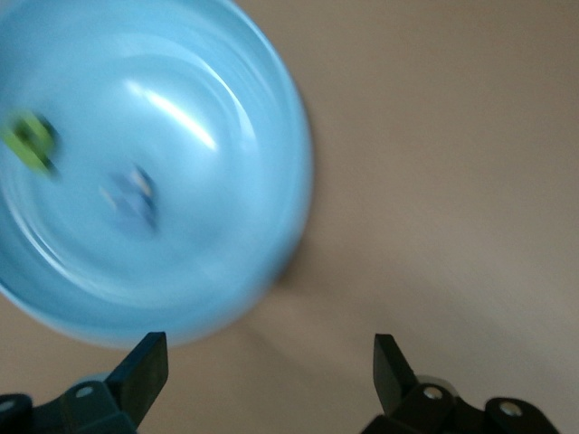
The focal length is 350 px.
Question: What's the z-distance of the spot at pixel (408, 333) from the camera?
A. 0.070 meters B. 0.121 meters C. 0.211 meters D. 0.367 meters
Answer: C

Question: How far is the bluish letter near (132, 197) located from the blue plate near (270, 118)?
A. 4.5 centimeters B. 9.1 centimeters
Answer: B

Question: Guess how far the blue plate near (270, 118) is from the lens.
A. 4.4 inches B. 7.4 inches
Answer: B

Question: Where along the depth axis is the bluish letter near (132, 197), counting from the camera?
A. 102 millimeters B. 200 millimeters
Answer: B

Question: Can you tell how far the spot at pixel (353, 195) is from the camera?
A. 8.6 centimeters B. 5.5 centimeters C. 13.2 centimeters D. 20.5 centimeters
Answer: D

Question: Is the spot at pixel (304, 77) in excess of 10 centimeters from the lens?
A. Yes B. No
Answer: A

